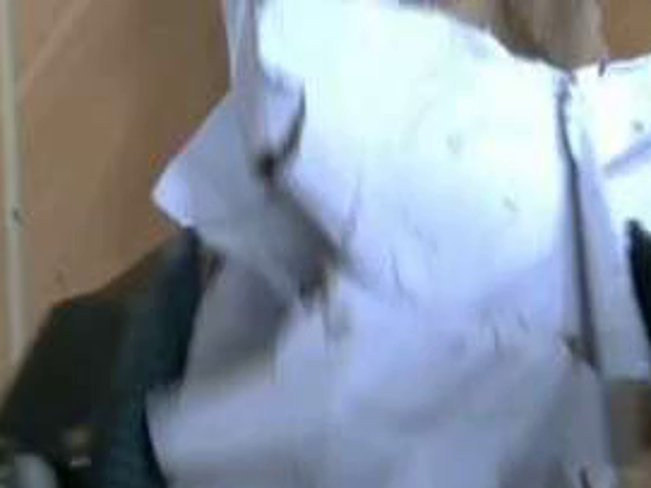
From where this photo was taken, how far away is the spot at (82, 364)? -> 105mm
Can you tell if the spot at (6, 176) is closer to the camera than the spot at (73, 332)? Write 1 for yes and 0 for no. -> 0
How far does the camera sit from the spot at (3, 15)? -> 203mm
